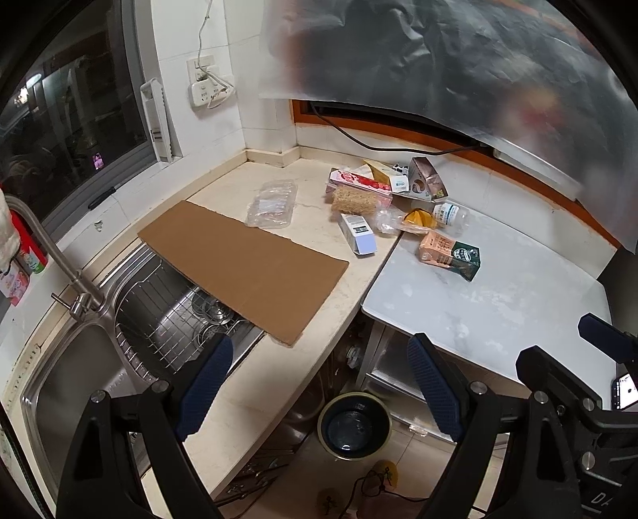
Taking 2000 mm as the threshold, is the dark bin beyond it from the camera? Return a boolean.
False
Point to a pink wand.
I don't see the pink wand anywhere in the frame.
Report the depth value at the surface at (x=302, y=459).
747 mm, roughly.
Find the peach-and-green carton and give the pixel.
(x=449, y=254)
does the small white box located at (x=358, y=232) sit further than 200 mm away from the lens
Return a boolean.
True
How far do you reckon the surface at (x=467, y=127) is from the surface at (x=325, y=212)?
Roughly 351 mm in a straight line.
